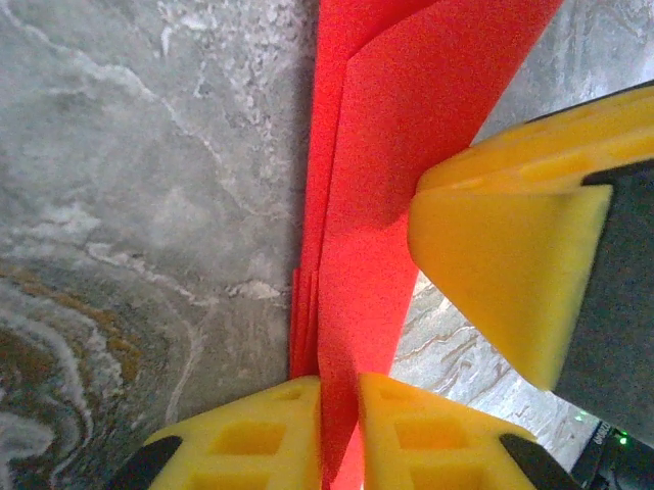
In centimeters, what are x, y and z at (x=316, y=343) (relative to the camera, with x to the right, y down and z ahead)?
(-0.3, 2.1, 8.6)

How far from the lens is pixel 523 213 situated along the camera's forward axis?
2.41 inches

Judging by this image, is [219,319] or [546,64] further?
[546,64]

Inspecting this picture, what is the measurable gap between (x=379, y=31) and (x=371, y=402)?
7.0cm

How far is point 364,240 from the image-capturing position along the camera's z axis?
3.48 inches

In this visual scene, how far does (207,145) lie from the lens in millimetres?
63

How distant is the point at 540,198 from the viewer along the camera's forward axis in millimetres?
58

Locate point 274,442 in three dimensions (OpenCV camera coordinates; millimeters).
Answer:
(-10, 34, 70)

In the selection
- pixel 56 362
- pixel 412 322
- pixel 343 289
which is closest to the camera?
pixel 56 362

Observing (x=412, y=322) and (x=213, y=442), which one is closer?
(x=213, y=442)

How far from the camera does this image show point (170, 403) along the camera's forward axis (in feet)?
0.227

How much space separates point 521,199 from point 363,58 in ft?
0.129

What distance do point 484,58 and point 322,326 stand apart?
74 mm

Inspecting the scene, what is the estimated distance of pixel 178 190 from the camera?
6.2 centimetres

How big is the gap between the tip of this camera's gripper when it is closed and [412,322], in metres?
0.033

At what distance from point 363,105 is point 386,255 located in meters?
0.035

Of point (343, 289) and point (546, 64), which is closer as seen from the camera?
point (343, 289)

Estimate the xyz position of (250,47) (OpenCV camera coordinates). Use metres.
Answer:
(-0.013, -0.032, 0.064)

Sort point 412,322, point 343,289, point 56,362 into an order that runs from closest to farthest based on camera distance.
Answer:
point 56,362 < point 343,289 < point 412,322

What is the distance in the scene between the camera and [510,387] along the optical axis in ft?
0.585

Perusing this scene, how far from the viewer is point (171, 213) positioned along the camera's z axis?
62 millimetres

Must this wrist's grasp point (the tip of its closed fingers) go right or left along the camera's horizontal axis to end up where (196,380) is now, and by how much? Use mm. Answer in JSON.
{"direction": "left", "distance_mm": 26}

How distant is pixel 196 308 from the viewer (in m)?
0.069

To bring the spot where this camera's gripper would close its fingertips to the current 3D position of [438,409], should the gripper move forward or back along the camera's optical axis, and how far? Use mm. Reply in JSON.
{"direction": "back", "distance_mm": 22}

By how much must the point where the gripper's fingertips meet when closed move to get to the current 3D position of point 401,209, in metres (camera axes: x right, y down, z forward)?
(0.015, -0.043, 0.001)

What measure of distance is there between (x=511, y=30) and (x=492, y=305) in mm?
73
